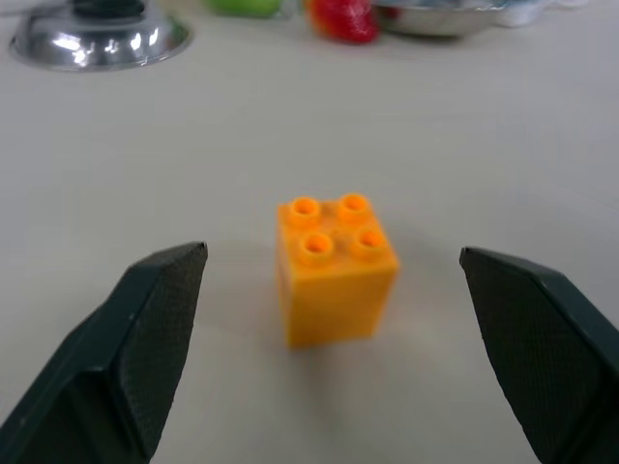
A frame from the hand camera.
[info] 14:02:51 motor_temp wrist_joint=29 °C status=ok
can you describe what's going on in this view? an orange toy block with four round studs on top sits on a plain pale surface, between two dark gripper fingers. in the blurry background there's a shiny metal lid-like object on the left, with something green, something red and a silvery bowl-like item further along the top.
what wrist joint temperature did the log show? 29 °C
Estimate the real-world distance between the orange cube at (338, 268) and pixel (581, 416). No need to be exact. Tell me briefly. About 66 millimeters, straight-line.
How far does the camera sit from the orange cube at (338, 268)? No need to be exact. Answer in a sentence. It's 113 millimeters away.
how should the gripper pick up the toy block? squeeze it gently by its sides
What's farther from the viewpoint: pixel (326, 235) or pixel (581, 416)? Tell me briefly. Farther: pixel (326, 235)
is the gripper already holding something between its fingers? no, the fingers are open
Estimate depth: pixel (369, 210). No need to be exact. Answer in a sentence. That's 128 millimeters.
